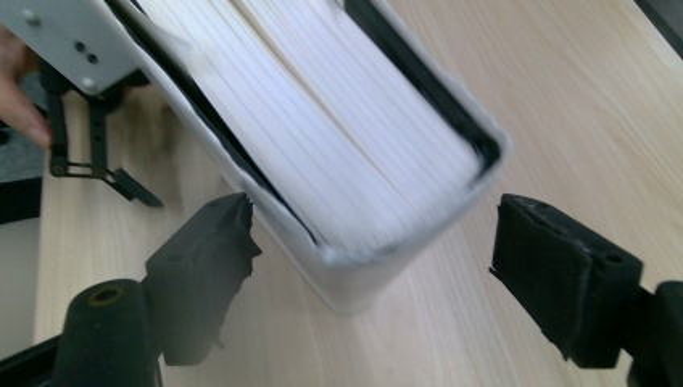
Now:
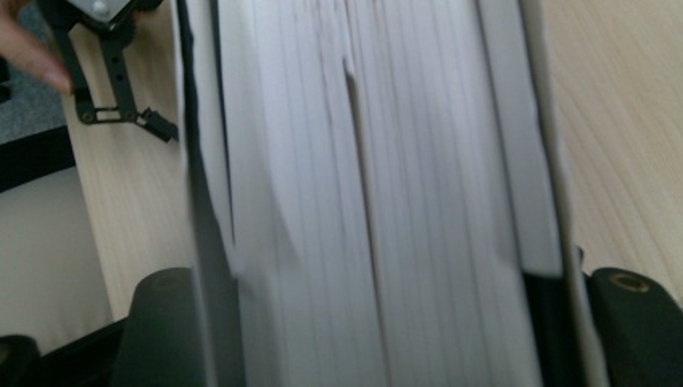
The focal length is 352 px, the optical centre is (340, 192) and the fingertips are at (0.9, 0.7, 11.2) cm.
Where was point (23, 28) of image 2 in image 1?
[19, 89]
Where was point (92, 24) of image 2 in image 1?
[84, 94]
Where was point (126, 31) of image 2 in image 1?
[114, 101]
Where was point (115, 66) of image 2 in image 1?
[96, 129]
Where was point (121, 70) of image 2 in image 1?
[100, 132]
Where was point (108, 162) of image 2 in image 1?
[73, 214]
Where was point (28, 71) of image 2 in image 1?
[13, 125]
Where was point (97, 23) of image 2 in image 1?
[86, 94]
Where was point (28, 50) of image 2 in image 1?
[16, 107]
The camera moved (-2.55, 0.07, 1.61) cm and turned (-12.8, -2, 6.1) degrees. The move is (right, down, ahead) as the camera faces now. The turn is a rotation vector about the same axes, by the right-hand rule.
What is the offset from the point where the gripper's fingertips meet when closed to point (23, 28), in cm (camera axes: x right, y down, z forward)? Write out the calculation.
Match in image 1: (19, 89)
Lens distortion: small, but the shift is too small to rely on once the turn is undone
Depth ~ 19.9 cm
Right of the camera ~ -18.1 cm
Down from the camera ~ -9.4 cm
Offset = (right, down, depth) - fingertips = (-18.1, -9.4, 19.9) - (0.9, 0.7, 11.2) = (-19.0, -10.1, 8.7) cm
Between the fingers? no
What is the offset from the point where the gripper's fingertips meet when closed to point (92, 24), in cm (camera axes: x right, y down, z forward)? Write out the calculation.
Match in image 1: (84, 94)
Lens distortion: small, but the shift is too small to rely on once the turn is undone
Depth ~ 20.2 cm
Right of the camera ~ -14.4 cm
Down from the camera ~ -9.8 cm
Offset = (right, down, depth) - fingertips = (-14.4, -9.8, 20.2) - (0.9, 0.7, 11.2) = (-15.3, -10.5, 9.0) cm
Between the fingers? no
